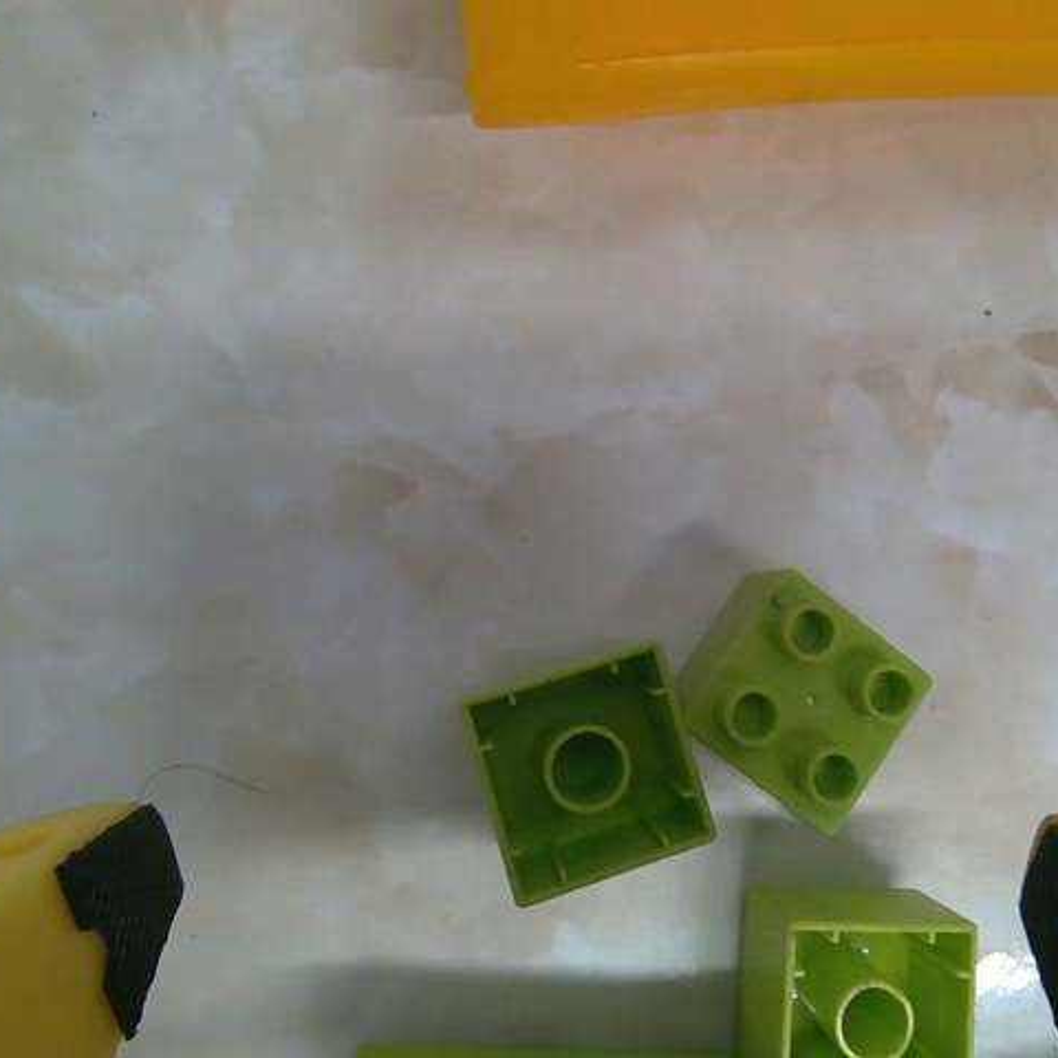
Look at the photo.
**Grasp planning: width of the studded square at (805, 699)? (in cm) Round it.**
About 3 centimeters, judging by the image.

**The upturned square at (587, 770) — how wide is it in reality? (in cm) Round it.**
That'd be about 3 centimeters.

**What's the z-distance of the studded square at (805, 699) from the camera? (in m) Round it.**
Approximately 0.14 meters.

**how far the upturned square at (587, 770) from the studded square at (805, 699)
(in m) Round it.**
Around 0.04 meters.

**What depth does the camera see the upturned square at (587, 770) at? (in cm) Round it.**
Roughly 14 centimeters.

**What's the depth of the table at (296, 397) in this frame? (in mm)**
The table at (296, 397) sits about 151 millimeters away.

